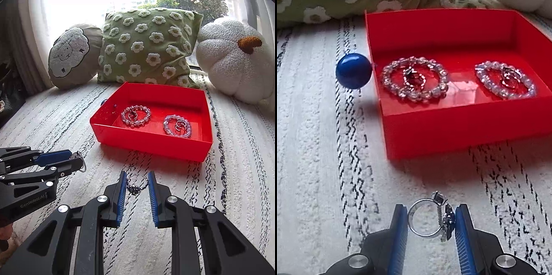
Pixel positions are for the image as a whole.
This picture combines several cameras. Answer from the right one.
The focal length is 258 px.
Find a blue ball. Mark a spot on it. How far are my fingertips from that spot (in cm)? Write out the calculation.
Where the fingertips would meet: pixel (426, 215), depth ≈ 13.1 cm
Blue ball: pixel (353, 70), depth ≈ 21.1 cm
Forward = object depth - fingertip depth = 21.1 - 13.1 = 8.0 cm
Right of the fingertips ≈ -6.3 cm
Down from the fingertips ≈ -10.3 cm
Straight-line distance = √(forward² + right² + down²) = √(8.0² + (-6.3)² + (-10.3)²) = 14.5 cm
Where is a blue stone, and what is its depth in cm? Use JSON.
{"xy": [447, 218], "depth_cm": 11.8}
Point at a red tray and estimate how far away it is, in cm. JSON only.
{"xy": [470, 125], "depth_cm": 18.6}
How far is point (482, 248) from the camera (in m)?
0.09
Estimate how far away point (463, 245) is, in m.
0.09
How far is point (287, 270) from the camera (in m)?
0.14
